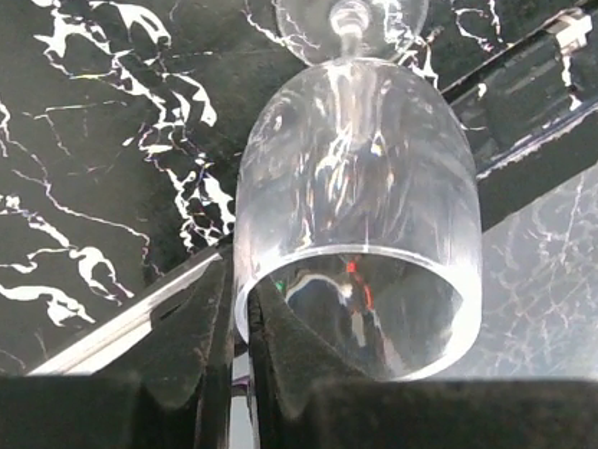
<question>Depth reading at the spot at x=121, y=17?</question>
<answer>24.8 cm.</answer>
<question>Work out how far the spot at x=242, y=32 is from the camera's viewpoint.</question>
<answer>27.0 cm.</answer>
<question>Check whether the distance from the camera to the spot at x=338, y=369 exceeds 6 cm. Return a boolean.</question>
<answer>True</answer>
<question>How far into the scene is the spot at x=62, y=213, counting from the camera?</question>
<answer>30.5 cm.</answer>
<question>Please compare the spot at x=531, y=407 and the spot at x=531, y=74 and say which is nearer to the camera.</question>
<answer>The spot at x=531, y=407.</answer>
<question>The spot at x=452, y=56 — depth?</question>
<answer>31.6 cm.</answer>
